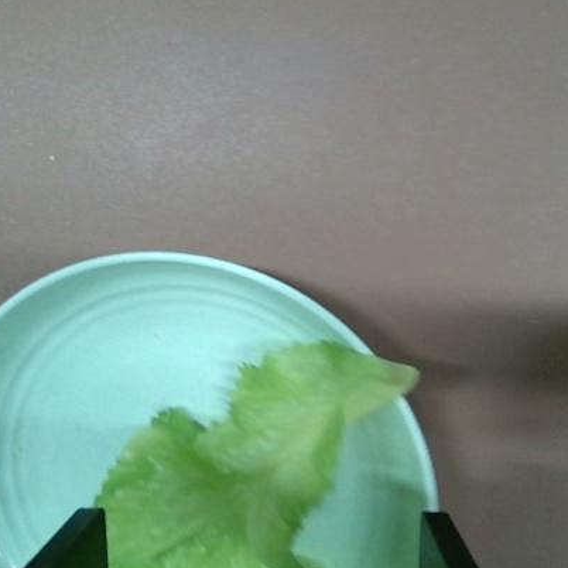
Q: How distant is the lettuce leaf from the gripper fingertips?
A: 55 millimetres
